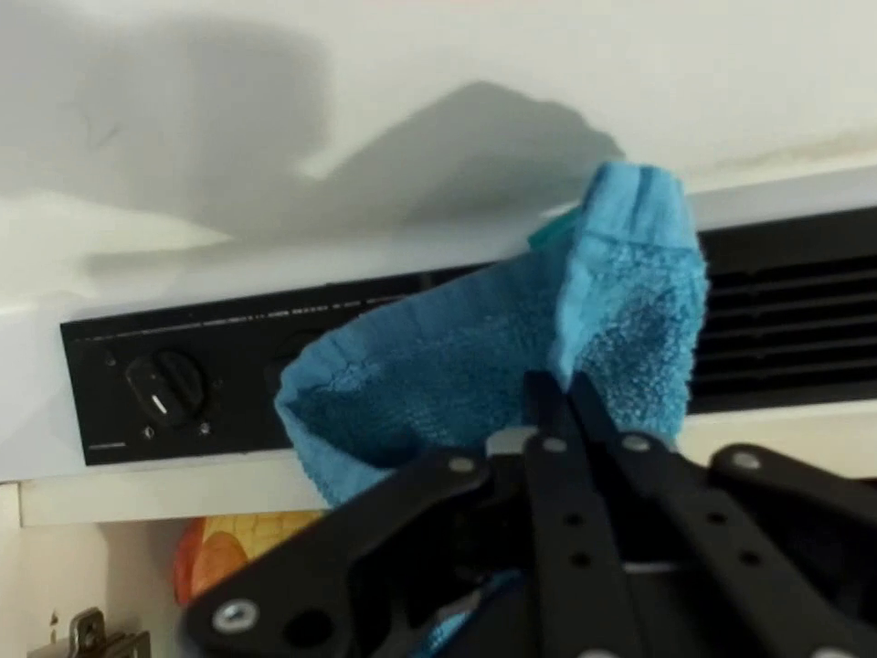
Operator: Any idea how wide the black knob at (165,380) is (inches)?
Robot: 0.8 in
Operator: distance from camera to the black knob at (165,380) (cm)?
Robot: 21.4 cm
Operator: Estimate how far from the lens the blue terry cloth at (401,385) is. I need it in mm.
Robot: 187 mm
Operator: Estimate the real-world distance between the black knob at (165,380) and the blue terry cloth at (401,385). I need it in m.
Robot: 0.081 m
